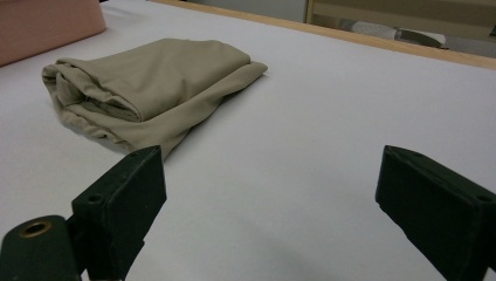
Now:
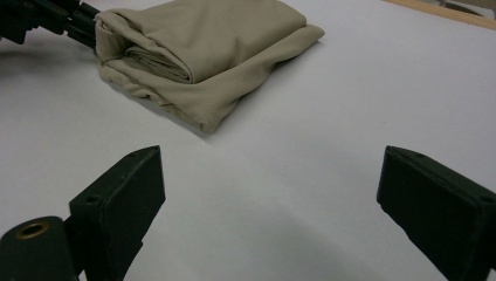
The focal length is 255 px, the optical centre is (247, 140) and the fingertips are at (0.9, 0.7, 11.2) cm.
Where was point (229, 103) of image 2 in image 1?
[177, 136]
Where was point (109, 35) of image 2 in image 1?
[68, 83]
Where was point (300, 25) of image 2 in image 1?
[244, 62]
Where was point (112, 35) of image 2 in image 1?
[71, 84]
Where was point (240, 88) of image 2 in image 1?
[186, 122]
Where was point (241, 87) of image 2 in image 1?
[187, 121]
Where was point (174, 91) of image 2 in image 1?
[126, 130]
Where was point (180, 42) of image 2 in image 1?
[133, 88]
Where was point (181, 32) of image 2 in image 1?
[135, 78]
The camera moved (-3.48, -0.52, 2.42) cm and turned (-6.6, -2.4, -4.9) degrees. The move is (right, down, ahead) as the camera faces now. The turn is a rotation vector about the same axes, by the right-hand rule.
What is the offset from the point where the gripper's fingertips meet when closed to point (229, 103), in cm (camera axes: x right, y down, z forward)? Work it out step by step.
Match in image 1: (177, 136)
Lens distortion: small
Without the rotation = (177, 136) rotated by (6.6, 2.4, 4.9) degrees = (190, 101)
Parallax in x = 190 − 229 = -39 px
Pixels from centre = 190 − 247 = -57 px
Depth = (focal length × move right − pixels from centre × move ahead) ÷ parallax = (255 × (-3.48) − (-57) × 2.42) ÷ (-39) = (-887.4 − (-137.94)) ÷ (-39) = -749.46 ÷ (-39) = 19.2 cm
Right of the camera = (x − centre x) × depth ÷ focal length = (229 − 247) × 19.2 ÷ 255 = -1.4 cm
Down from the camera = (y − centre y) × depth ÷ focal length = (103 − 140) × 19.2 ÷ 255 = -2.8 cm
From the fingertips = (right, down, depth) − fingertips = (-1.4, -2.8, 19.2) − (0.9, 0.7, 11.2) = (-2.3, -3.5, 8.0) cm
Would the fingertips close on that exact spot? no
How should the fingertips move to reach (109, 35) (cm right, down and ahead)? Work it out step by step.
Match in image 1: (68, 83)
Lens distortion: small
Without the rotation = (68, 83) rotated by (6.6, 2.4, 4.9) degrees = (84, 38)
Parallax in x = 84 − 109 = -25 px
Pixels from centre = 84 − 247 = -163 px
Depth = (focal length × move right − pixels from centre × move ahead) ÷ parallax = (255 × (-3.48) − (-163) × 2.42) ÷ (-25) = (-887.4 − (-394.46)) ÷ (-25) = -492.94 ÷ (-25) = 19.7 cm
Right of the camera = (x − centre x) × depth ÷ focal length = (109 − 247) × 19.7 ÷ 255 = -10.7 cm
Down from the camera = (y − centre y) × depth ÷ focal length = (35 − 140) × 19.7 ÷ 255 = -8.1 cm
From the fingertips = (right, down, depth) − fingertips = (-10.7, -8.1, 19.7) − (0.9, 0.7, 11.2) = (-11.6, -8.8, 8.5) cm
Would the fingertips close on that exact spot? no
